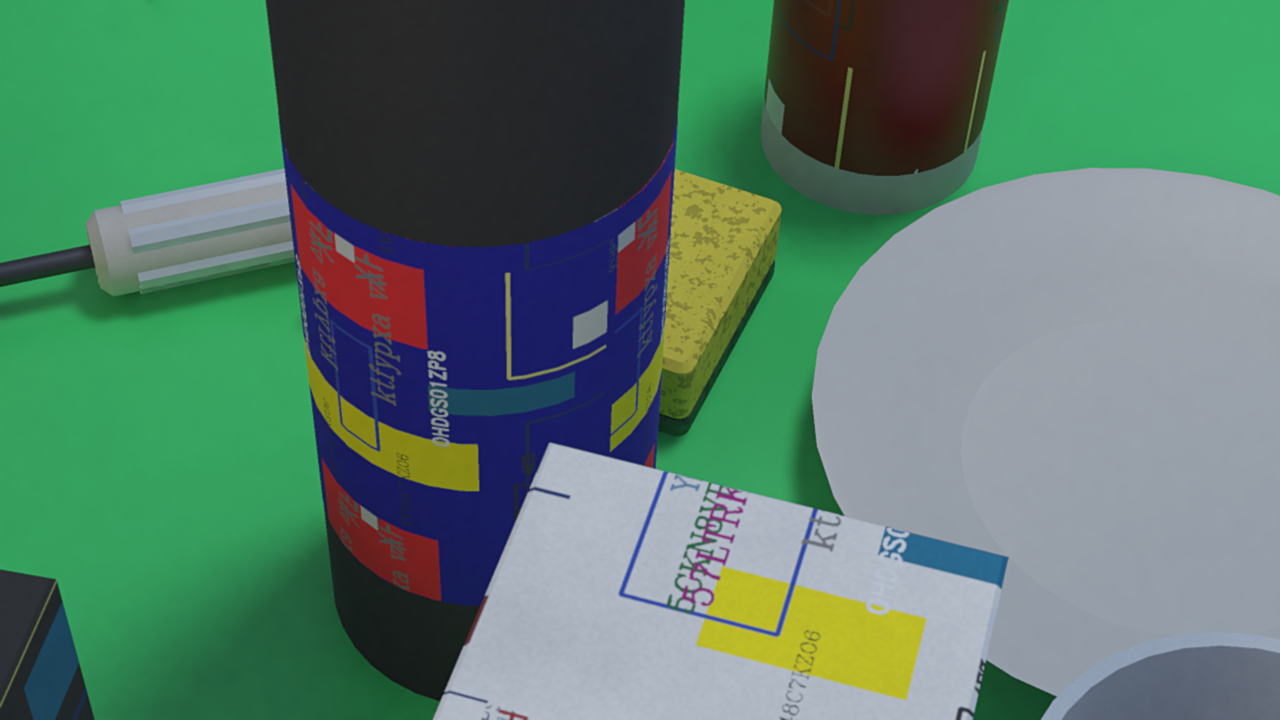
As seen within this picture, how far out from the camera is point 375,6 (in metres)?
0.367

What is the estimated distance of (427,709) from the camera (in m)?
0.508

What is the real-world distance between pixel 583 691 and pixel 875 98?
1.078ft

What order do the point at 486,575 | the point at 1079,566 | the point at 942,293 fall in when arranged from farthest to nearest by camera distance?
1. the point at 942,293
2. the point at 1079,566
3. the point at 486,575

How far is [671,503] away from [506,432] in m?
0.129

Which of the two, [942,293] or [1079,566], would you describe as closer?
[1079,566]

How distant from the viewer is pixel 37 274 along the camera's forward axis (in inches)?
22.73

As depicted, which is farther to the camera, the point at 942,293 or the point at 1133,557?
the point at 942,293

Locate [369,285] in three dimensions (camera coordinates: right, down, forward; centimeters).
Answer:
(-5.0, -1.4, 41.2)

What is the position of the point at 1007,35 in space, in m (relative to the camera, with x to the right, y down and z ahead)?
(0.112, -0.099, 0.677)

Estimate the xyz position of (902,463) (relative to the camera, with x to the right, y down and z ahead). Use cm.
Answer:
(6.5, 2.6, 54.6)

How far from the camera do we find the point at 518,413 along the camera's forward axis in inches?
17.04

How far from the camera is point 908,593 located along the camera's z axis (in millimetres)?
303

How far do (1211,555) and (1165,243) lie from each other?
99 millimetres

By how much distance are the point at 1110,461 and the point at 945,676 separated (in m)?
0.277

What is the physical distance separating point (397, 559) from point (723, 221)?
5.95 inches

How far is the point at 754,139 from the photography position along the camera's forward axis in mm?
641

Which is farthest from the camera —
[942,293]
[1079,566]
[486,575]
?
[942,293]

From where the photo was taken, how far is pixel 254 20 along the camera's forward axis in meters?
0.669

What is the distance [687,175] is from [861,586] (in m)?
0.299

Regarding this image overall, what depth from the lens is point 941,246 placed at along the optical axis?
0.587 m

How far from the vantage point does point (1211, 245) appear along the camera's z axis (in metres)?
0.598
